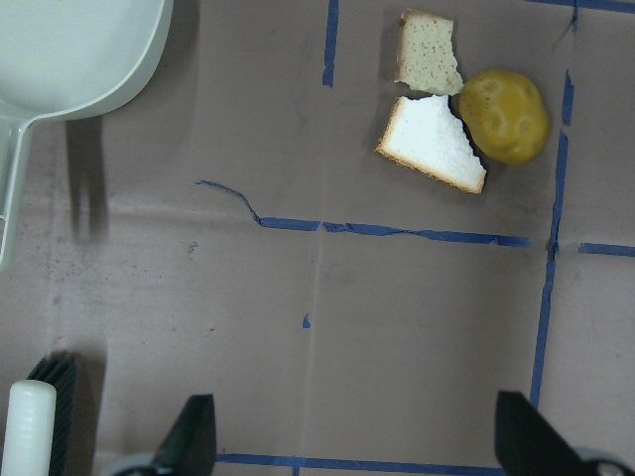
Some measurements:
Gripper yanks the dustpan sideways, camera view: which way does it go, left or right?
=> Right
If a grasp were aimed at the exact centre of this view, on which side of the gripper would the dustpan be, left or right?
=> Left
